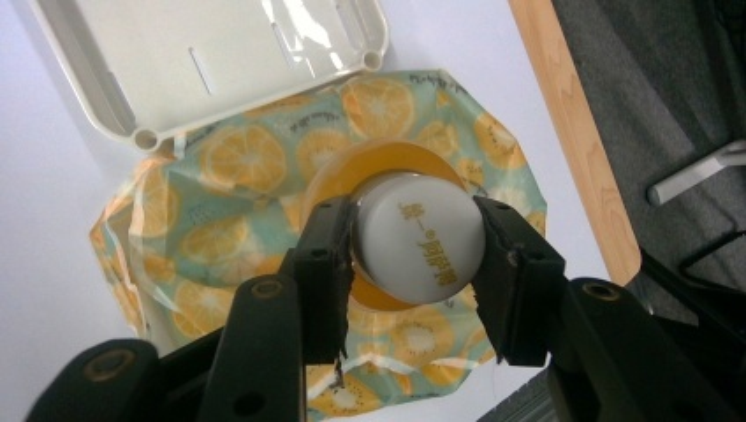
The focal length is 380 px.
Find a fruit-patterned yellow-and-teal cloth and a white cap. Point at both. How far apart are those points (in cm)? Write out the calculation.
Fruit-patterned yellow-and-teal cloth: at (196, 231), depth: about 25.3 cm
White cap: at (417, 243), depth: about 9.0 cm
Offset in the image plane: about 12.8 cm
Depth offset = 25.3 - 9.0 = 16.3 cm
Total distance = sqrt(offset in the image plane^2 + depth offset^2) = sqrt(12.8^2 + 16.3^2) = 20.7 cm
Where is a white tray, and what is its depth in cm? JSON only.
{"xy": [175, 64], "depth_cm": 26.9}
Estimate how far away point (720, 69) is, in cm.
135.2
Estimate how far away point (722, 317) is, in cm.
107.0
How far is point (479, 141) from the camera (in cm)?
27.3
